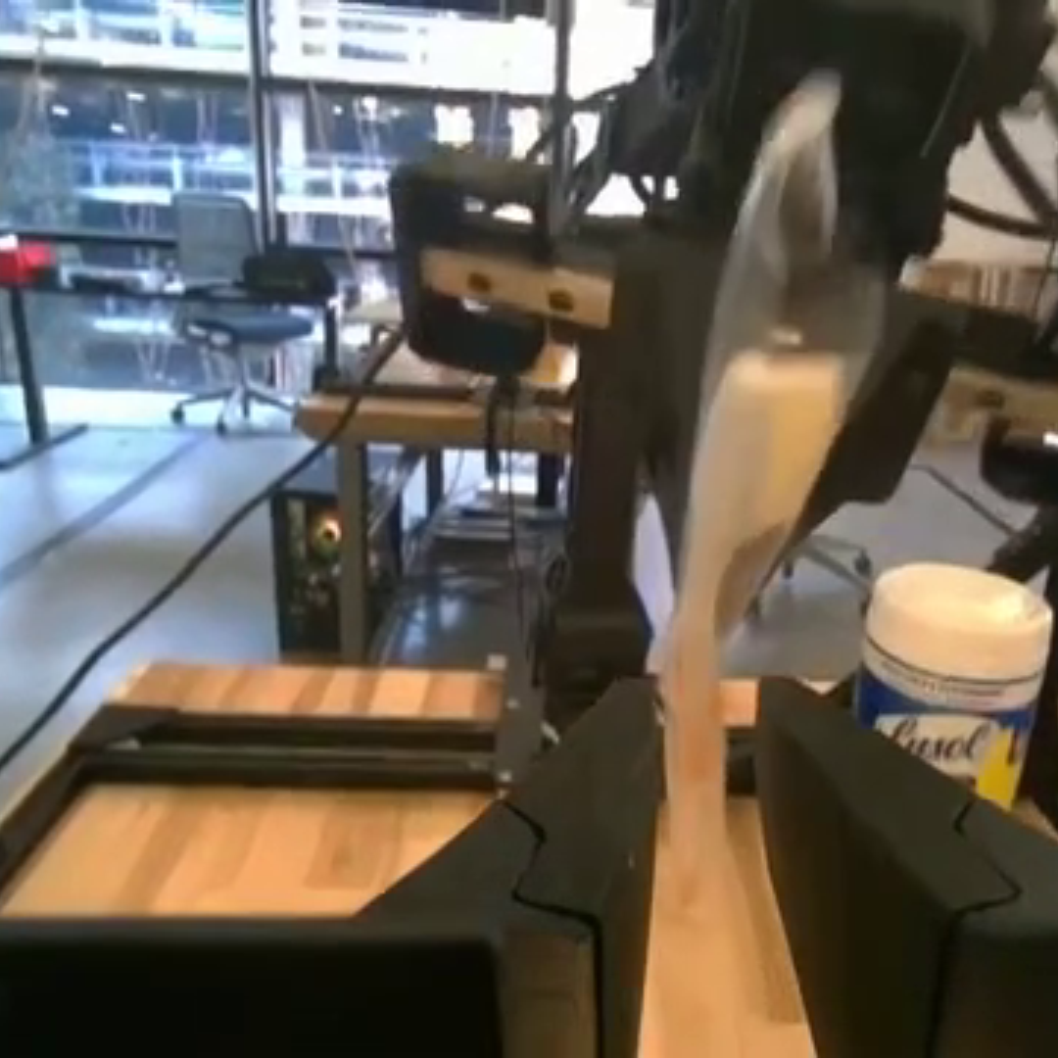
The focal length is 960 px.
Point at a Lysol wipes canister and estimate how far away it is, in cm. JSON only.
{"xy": [956, 645], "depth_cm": 54.7}
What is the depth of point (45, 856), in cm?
62.1
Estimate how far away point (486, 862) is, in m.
0.06
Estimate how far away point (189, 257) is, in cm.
436.1
